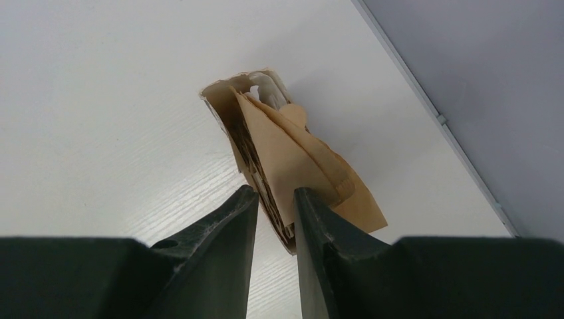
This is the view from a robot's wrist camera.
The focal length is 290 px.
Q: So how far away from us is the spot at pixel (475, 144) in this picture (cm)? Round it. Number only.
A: 36
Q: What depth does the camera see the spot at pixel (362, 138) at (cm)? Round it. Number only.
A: 34
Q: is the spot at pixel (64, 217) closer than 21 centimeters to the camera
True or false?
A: False.
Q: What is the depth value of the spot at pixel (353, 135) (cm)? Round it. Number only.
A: 34
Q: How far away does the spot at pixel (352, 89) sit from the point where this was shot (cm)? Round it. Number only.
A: 34
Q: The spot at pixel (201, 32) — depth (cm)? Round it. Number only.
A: 34
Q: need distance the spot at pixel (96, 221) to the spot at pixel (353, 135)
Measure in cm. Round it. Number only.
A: 32
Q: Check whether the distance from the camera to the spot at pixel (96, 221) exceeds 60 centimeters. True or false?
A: False.
